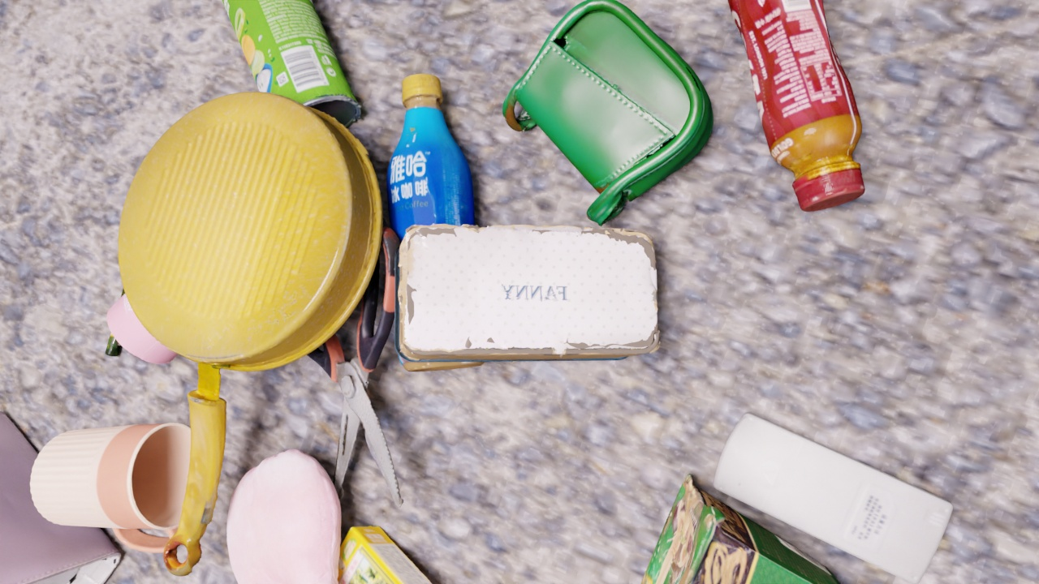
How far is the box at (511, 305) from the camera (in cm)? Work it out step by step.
Edges: (397, 297), (657, 297)
Actual size ≈ 17.1 cm
Size in pixels = 657 − 397 = 260 px
Focal length ≈ 740 px
Distance from the camera = focal length × actual size / size in pixels = 740 × 17.1 / 260 = 48.7 cm
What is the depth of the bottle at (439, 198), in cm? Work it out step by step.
Edges: (422, 74), (443, 369)
Actual size ≈ 21.8 cm
Size in pixels = √((443 − 422)² + (369 − 74)²) = 296 px
Distance from the camera = focal length × actual size / size in pixels = 740 × 21.8 / 296 = 54.5 cm
